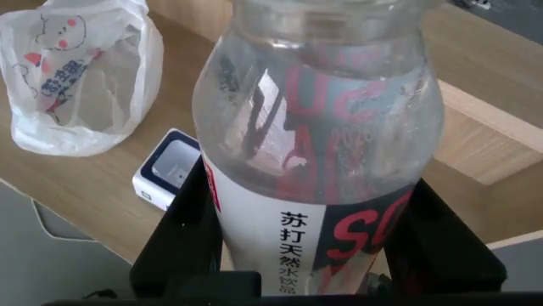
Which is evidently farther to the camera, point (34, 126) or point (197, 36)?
point (197, 36)

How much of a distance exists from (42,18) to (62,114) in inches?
6.98

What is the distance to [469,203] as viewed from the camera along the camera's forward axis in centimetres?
56.5

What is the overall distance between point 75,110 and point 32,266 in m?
0.756

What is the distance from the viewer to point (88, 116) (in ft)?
1.715

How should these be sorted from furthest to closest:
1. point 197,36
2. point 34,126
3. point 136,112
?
point 197,36, point 136,112, point 34,126

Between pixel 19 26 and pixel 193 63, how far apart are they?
1.011 ft

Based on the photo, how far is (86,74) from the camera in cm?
58.6

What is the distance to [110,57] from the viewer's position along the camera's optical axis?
0.605m

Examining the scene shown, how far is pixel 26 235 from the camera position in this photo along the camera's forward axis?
0.967 meters

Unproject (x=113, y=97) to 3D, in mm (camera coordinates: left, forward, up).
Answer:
(316, 554, 113)

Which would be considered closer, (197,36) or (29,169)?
(29,169)

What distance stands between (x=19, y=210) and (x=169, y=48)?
88.5 cm

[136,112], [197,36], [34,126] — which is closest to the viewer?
[34,126]

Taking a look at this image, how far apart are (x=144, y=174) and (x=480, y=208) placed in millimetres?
636

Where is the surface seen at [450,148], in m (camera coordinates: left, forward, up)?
(-0.373, 0.573, 0.011)

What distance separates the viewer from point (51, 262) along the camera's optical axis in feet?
3.109

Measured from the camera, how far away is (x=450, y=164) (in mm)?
605

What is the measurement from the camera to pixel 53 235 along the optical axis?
0.991 metres

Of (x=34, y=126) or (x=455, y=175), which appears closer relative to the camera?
(x=34, y=126)

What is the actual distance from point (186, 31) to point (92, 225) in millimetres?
480

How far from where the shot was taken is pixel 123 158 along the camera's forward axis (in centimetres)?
50.3

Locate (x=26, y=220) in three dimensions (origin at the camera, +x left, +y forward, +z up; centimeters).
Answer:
(87.8, 99.1, -24.1)
